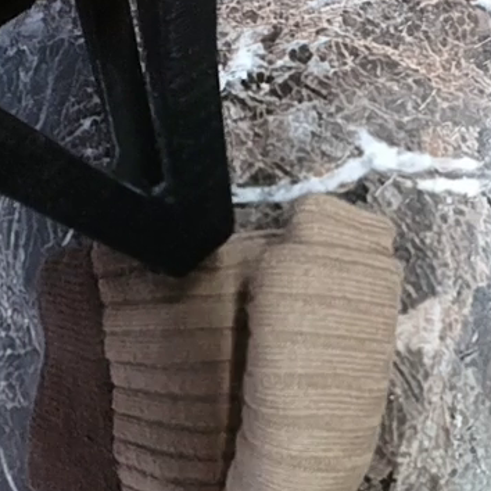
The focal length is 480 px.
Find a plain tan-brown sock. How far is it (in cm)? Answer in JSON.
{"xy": [326, 285], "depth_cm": 7.9}
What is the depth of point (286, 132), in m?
0.112
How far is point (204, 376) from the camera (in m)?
0.096
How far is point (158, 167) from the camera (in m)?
0.082
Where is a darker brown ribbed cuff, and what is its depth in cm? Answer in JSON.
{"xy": [70, 430], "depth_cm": 11.1}
